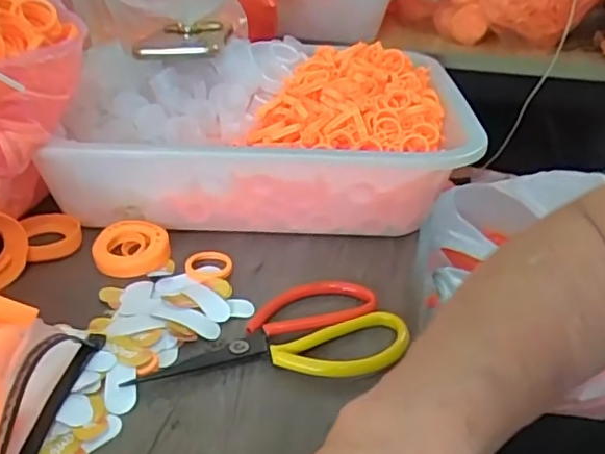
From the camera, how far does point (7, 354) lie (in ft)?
1.126

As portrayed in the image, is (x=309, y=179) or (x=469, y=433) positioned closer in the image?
(x=469, y=433)

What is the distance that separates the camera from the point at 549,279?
0.287 meters

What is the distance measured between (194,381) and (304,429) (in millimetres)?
74

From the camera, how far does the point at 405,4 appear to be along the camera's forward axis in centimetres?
103.7

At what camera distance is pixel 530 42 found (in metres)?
0.996

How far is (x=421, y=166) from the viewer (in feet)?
1.477

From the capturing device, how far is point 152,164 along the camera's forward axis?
446 mm

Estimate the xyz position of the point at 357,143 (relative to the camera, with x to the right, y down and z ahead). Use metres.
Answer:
(0.045, -0.069, 0.512)

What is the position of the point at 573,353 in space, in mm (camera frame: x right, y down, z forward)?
(121, 56, 283)

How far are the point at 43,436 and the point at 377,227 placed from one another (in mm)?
286

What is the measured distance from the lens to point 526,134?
40.52 inches

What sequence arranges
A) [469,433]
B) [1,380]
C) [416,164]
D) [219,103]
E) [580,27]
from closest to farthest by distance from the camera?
[469,433]
[1,380]
[416,164]
[219,103]
[580,27]

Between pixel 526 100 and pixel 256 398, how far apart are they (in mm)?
778

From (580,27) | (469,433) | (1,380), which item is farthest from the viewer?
(580,27)

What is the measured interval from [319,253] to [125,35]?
344mm

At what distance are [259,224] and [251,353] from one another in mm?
144

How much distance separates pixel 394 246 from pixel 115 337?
23.2cm

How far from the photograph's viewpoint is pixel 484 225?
0.731 metres

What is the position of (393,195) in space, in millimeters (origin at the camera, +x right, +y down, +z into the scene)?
(68, -24, 468)

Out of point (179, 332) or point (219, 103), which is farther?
point (219, 103)

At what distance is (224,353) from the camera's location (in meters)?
0.377
